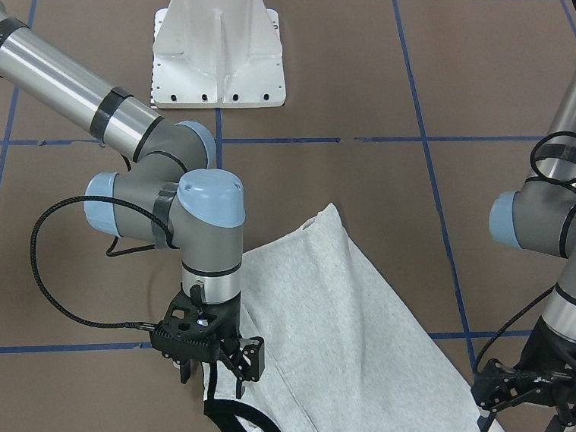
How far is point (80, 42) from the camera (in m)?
1.087
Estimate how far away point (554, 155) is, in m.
0.703
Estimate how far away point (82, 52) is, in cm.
107.8
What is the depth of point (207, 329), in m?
0.618
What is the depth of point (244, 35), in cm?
99.0
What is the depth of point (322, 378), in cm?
80.7
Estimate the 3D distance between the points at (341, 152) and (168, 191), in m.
0.495
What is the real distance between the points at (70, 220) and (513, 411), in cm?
79.3
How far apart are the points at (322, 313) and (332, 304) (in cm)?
2.3
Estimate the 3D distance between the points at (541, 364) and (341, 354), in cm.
29.2
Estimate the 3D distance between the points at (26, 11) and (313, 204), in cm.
75.8
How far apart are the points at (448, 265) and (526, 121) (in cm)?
39.3
